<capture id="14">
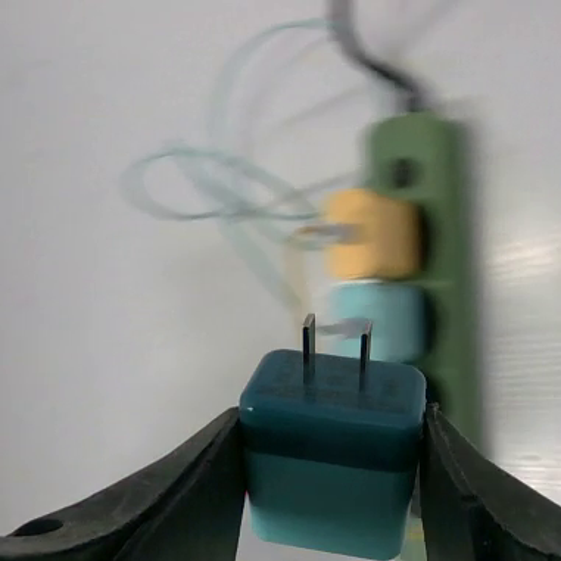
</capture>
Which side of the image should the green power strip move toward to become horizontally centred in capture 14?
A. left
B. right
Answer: A. left
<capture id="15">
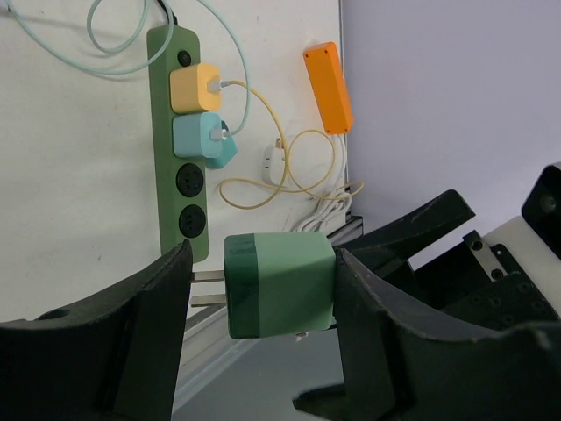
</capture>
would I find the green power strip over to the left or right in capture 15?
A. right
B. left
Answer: B. left
